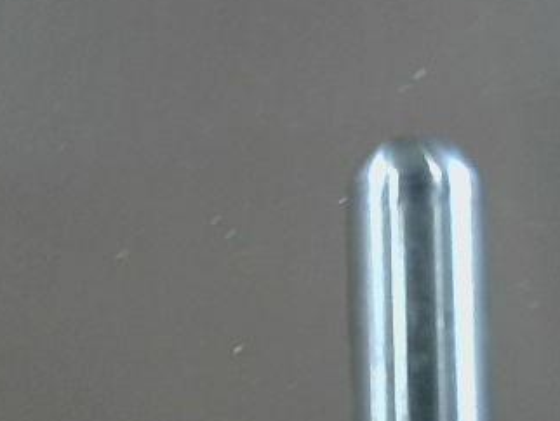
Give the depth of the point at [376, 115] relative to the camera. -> 0.231m.
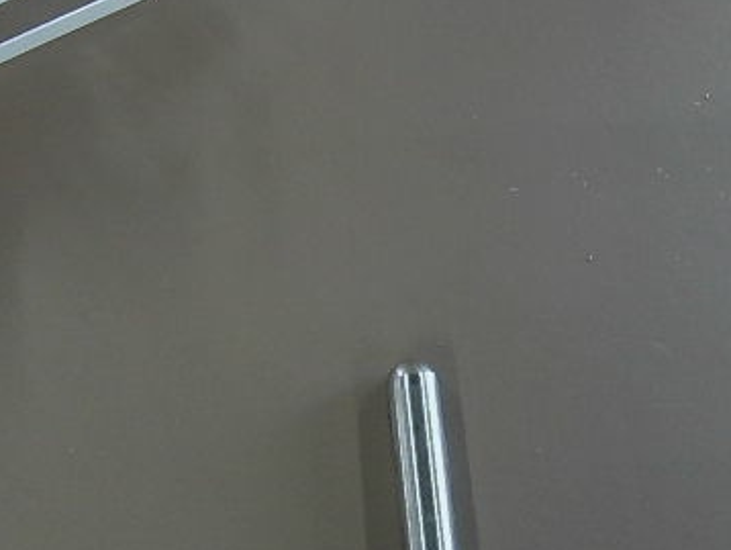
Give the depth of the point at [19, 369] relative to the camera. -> 0.431m.
